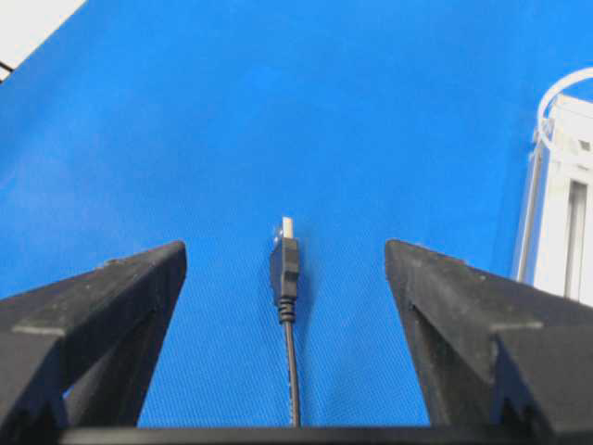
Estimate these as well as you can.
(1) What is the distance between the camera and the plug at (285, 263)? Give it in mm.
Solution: About 244 mm
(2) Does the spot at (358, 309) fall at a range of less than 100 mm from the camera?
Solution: No
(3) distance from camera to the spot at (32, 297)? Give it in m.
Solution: About 0.109 m
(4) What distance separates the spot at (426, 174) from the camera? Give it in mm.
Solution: About 305 mm
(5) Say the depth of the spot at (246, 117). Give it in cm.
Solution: About 31.6 cm
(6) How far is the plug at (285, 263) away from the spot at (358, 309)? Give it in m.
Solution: About 0.038 m
